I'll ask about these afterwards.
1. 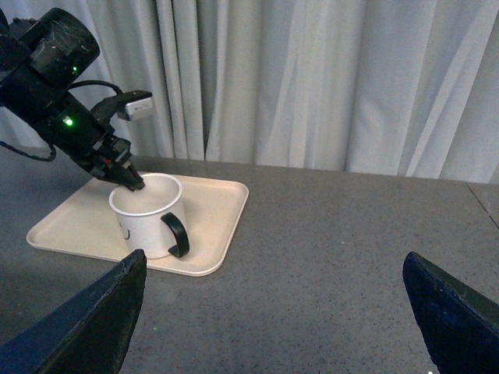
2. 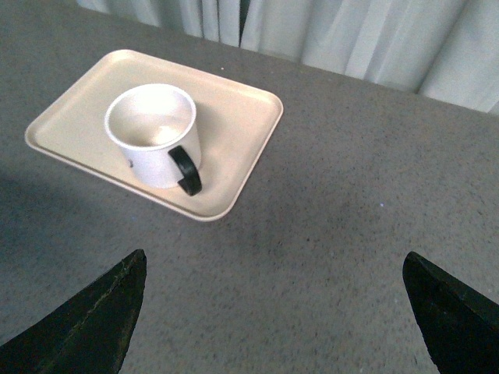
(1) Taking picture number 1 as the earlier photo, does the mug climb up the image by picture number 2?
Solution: Yes.
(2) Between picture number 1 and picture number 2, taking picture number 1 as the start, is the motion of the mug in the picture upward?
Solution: Yes.
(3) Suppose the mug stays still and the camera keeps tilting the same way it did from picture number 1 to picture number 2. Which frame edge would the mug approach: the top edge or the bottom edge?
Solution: The top edge.
